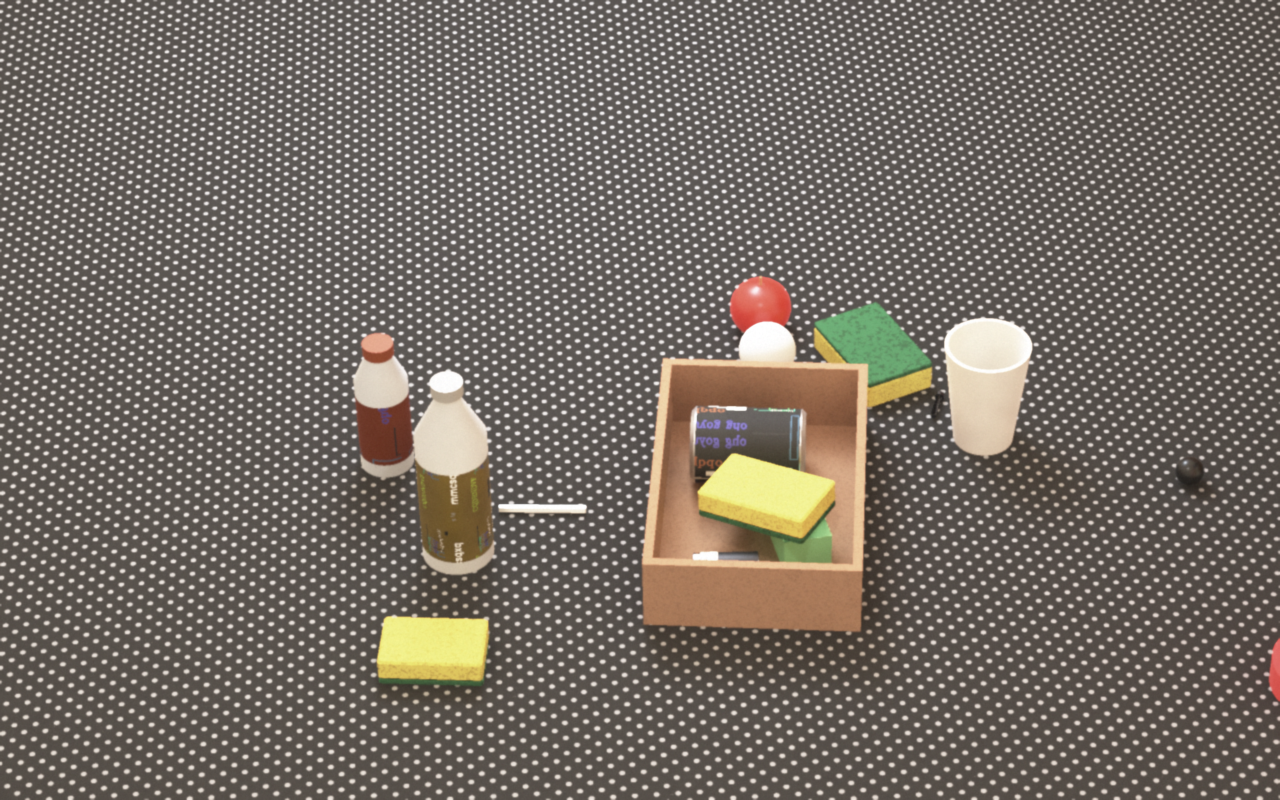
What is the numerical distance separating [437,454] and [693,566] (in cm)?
25.5

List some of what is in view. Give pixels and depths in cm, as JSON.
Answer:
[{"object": "sponge", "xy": [433, 651], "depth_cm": 301.2}]

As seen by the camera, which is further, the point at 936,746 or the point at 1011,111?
the point at 1011,111

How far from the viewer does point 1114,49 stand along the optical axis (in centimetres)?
379.9

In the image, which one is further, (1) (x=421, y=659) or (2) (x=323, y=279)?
(2) (x=323, y=279)

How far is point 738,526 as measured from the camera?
3.107m

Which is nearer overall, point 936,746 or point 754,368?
point 936,746

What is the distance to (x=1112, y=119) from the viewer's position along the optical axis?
12.108ft

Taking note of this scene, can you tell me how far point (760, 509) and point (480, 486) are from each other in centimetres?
26.0

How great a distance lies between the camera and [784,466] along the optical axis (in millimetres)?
3172

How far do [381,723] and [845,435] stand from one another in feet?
1.910

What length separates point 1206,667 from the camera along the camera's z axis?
301.5 cm

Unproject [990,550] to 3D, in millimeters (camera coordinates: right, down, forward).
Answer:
(331, 142, 3143)

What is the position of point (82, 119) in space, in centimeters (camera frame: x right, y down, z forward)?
(-62.5, -31.5, 373.1)

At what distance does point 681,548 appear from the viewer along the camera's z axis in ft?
10.332

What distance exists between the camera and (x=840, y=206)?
11.726 ft

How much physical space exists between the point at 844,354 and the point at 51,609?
822mm

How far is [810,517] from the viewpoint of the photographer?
3079mm
